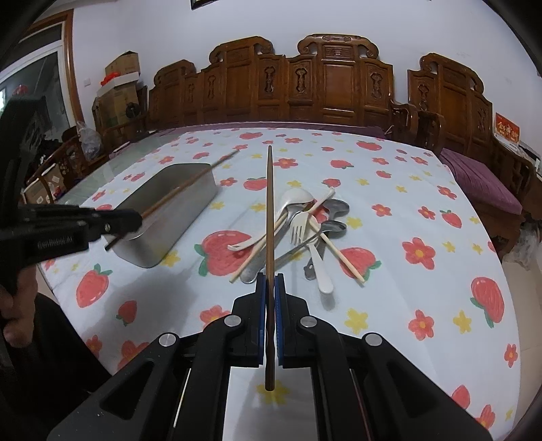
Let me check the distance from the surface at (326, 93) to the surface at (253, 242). They're about 1244 mm apart.
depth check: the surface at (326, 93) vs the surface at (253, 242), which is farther The surface at (326, 93) is more distant.
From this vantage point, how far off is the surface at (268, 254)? 135 mm.
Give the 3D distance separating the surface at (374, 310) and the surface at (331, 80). About 1344 mm.
